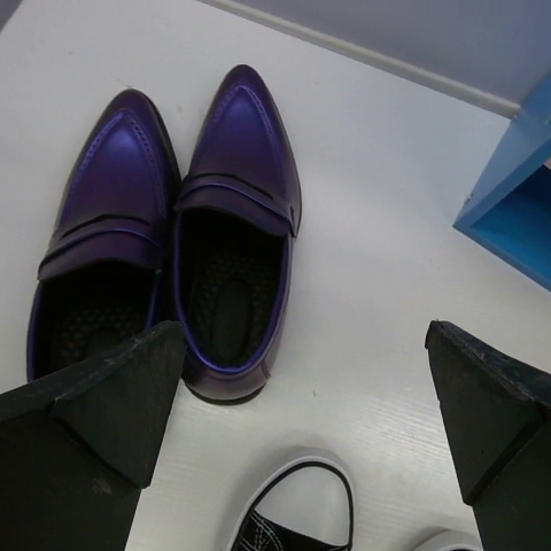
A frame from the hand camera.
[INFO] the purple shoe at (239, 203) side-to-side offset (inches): left 2.1
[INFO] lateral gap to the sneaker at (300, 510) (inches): left 0.4
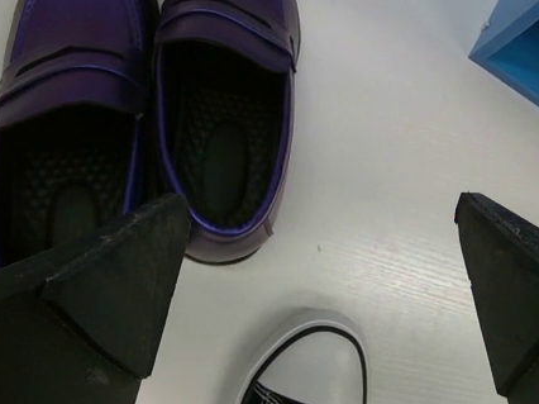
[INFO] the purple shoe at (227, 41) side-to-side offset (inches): left 2.4
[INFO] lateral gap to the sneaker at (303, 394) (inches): left 0.7
